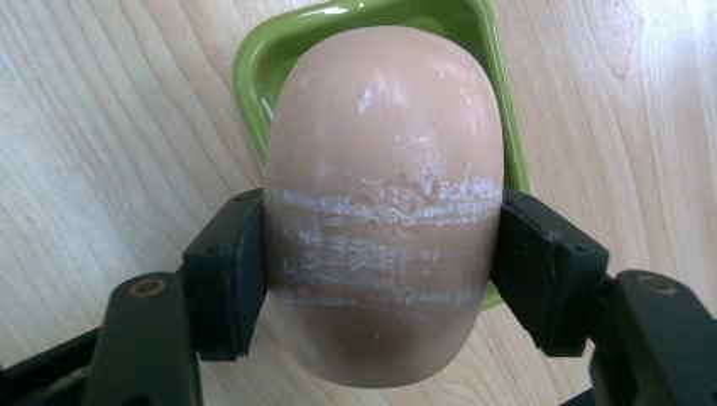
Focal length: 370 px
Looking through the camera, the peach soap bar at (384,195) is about seven centimetres away.
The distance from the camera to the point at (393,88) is seven centimetres.
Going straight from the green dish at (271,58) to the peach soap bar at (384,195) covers eight centimetres.
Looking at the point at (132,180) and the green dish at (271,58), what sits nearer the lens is the green dish at (271,58).
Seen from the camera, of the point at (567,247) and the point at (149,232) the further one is the point at (149,232).
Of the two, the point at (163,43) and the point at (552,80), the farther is the point at (552,80).
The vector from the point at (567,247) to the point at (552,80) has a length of fourteen centimetres.
